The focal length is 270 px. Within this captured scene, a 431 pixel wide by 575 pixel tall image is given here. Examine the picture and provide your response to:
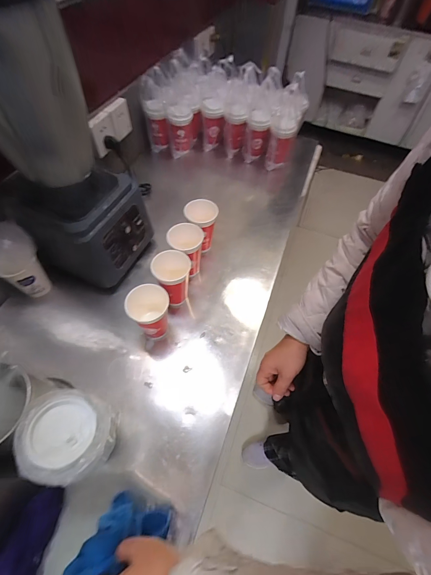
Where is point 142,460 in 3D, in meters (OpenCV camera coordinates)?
(-0.143, 0.339, 0.532)

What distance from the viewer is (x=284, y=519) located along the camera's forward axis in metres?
1.12

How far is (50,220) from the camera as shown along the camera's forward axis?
0.55 meters

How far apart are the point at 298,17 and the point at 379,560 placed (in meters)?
3.05

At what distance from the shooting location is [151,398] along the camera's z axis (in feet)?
1.95

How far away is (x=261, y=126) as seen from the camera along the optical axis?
1.01m

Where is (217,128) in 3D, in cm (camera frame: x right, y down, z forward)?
(0.9, -60.3, 103.4)

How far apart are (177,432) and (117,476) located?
0.13m

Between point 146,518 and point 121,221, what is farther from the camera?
point 121,221

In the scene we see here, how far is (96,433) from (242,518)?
1075 millimetres

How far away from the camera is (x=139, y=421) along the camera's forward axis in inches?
22.52

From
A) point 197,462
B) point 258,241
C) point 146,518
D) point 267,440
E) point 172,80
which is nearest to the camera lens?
point 146,518

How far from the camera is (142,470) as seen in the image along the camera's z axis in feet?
1.71

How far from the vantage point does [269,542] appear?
1073 millimetres

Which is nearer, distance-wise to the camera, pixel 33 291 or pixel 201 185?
pixel 33 291

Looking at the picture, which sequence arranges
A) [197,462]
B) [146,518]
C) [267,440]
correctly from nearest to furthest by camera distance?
[146,518] → [197,462] → [267,440]

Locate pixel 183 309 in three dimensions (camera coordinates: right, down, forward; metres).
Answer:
(-0.081, 0.054, 0.682)

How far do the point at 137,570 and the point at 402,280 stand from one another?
16.77 inches

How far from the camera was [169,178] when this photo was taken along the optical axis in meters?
1.19

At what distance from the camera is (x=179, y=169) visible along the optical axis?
3.837ft

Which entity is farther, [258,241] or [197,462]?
[258,241]

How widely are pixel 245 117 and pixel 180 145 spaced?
0.885 ft

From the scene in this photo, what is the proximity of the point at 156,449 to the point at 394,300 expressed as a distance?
52.6cm
